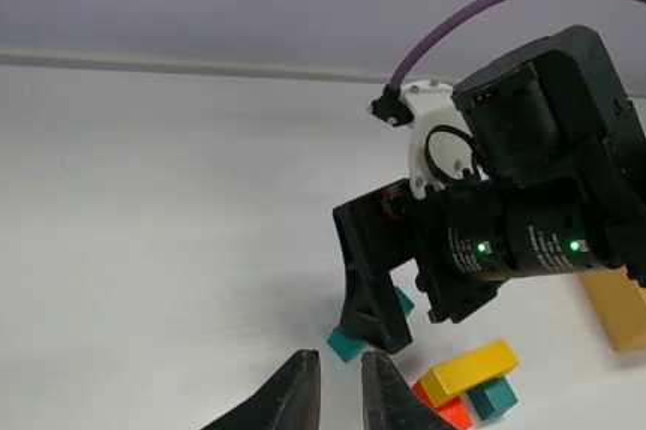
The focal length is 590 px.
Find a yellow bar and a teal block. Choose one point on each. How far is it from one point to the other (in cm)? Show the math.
Yellow bar: pixel (492, 361), depth ~ 45.4 cm
Teal block: pixel (492, 399), depth ~ 46.6 cm
Difference across the image ~ 3.1 cm
Depth difference = 46.6 - 45.4 = 1.2 cm
Total distance = sqrt(difference across the image**2 + depth difference**2) = sqrt(3.1**2 + 1.2**2) = 3.3 cm
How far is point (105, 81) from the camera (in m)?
0.563
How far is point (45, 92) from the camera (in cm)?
53.6
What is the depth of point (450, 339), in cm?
51.8
